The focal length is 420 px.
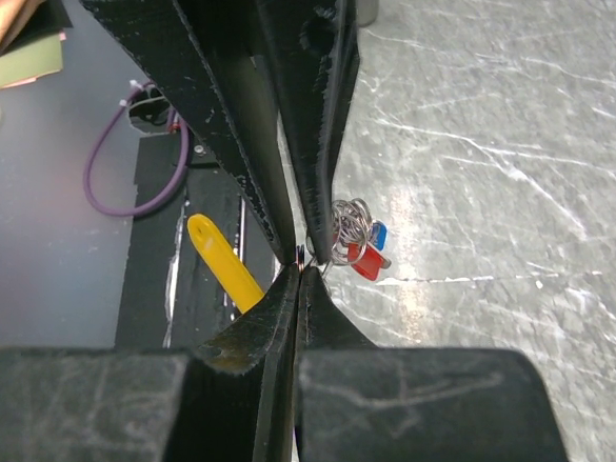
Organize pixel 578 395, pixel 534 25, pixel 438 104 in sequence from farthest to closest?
pixel 534 25
pixel 438 104
pixel 578 395

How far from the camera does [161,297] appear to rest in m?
0.42

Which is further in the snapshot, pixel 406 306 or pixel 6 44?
pixel 6 44

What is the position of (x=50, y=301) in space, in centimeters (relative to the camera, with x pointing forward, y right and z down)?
(42.8, -26.6, 7.3)

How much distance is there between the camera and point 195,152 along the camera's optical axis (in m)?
0.48

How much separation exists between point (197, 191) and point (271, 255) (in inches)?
4.54

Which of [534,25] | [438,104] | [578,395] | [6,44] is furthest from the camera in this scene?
[6,44]

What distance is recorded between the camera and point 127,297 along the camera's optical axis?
42.1 centimetres

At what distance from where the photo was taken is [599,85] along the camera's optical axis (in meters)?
0.47

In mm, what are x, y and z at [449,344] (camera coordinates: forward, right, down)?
(376, 129, 104)

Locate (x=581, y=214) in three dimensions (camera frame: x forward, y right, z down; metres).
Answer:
(0.413, 0.279, -0.017)

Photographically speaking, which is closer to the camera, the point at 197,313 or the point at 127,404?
the point at 127,404

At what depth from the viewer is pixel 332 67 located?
0.323 ft

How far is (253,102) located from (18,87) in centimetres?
59.3

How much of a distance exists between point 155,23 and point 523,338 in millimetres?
390

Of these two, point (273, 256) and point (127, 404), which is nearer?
point (127, 404)

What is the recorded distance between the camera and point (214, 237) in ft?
0.51

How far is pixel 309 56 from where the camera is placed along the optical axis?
0.10 m

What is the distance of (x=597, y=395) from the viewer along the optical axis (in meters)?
0.35

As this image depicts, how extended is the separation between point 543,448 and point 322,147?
0.310 ft

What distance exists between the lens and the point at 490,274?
0.40 meters

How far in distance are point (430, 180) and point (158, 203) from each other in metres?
0.30

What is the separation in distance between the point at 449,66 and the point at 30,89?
0.55m
